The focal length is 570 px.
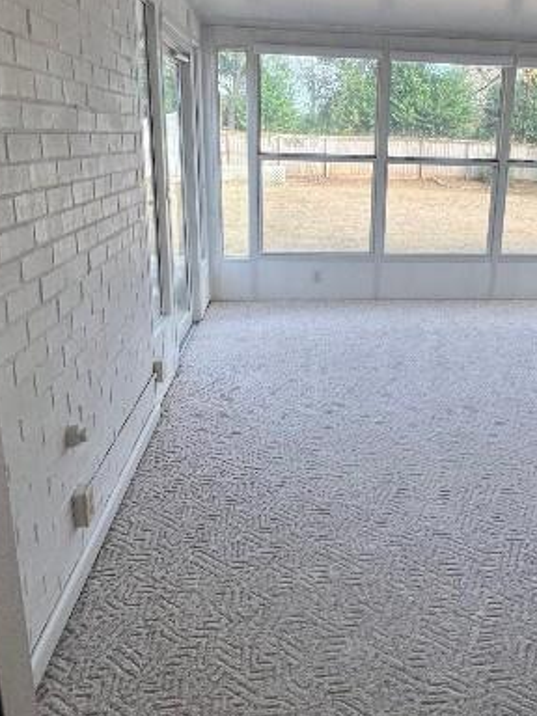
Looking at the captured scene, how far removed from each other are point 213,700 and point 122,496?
3.61 feet

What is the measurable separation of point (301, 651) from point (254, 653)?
144 mm

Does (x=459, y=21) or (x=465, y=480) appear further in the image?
(x=459, y=21)

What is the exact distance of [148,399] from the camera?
320 cm

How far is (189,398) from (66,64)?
2.13 metres

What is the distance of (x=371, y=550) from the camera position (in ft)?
7.68

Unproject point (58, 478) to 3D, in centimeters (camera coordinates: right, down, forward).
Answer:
(-65, 36, 206)

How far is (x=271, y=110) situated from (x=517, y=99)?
242cm

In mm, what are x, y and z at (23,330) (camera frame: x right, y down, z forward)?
(-666, -98, 1748)

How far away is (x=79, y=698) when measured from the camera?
6.17ft

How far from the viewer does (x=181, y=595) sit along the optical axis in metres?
2.21

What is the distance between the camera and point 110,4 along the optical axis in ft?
7.75

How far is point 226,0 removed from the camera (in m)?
4.06

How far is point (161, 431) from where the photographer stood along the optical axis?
331 centimetres

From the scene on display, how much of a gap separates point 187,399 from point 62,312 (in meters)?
1.69

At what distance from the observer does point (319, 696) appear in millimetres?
1795

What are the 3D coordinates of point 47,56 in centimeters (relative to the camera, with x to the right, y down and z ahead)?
(-68, -95, 180)

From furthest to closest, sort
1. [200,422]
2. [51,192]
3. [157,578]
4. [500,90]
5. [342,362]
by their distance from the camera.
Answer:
1. [500,90]
2. [342,362]
3. [200,422]
4. [157,578]
5. [51,192]

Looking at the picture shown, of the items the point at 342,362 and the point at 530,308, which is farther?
the point at 530,308

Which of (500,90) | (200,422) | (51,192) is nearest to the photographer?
(51,192)

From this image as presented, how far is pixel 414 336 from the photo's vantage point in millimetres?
4625

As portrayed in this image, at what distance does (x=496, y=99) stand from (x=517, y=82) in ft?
0.81

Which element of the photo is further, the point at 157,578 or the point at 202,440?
the point at 202,440
